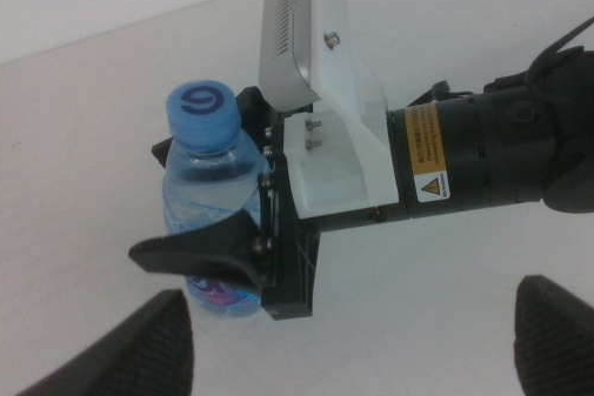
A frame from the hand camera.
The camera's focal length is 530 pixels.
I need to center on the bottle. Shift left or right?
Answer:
left
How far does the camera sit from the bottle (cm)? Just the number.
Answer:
24.9
